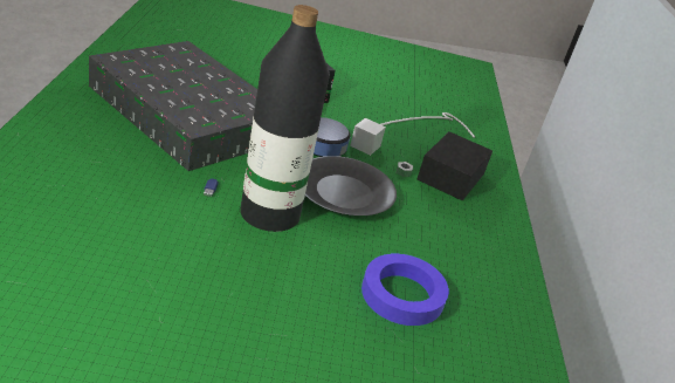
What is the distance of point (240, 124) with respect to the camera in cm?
108.1

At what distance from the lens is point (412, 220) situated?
3.482 ft

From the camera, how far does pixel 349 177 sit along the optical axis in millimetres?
1121

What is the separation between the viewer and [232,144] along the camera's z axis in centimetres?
108.8

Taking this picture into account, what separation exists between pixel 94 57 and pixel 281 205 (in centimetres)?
46.2

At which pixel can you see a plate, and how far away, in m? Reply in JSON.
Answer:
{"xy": [349, 186], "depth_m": 1.098}

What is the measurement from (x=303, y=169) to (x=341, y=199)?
0.15 metres

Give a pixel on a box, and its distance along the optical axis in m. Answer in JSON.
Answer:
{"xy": [454, 165], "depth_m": 1.126}

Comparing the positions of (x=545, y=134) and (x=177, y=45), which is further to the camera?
(x=545, y=134)

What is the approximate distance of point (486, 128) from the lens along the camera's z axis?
138.5 centimetres

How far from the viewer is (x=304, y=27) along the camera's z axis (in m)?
0.83

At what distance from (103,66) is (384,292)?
62.1 cm

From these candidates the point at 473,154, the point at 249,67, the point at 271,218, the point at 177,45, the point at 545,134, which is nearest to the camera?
the point at 271,218

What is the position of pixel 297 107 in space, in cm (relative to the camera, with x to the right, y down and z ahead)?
(-5.0, -10.6, 86.2)

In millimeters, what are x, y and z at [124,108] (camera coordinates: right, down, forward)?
(-347, -135, 1135)

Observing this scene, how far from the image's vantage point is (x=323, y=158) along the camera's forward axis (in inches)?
44.37

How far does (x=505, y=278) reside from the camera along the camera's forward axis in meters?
0.99

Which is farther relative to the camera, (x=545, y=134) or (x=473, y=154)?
(x=545, y=134)

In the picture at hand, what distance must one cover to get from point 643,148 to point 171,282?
0.84m
